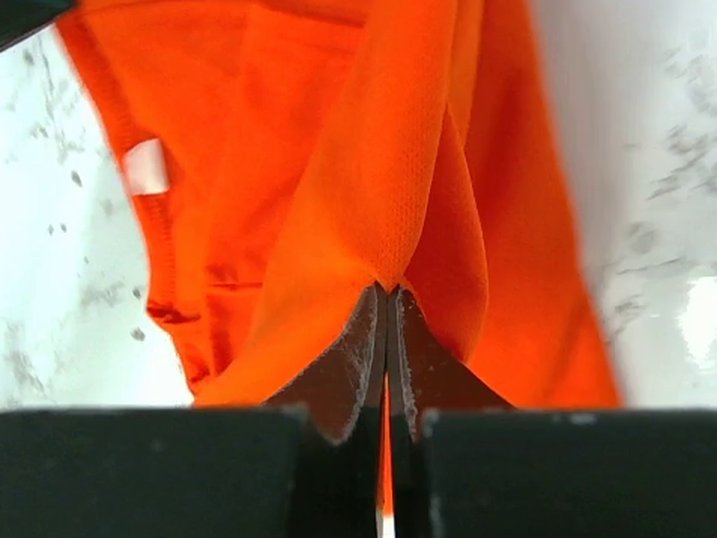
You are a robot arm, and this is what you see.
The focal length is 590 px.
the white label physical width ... 0.020 m
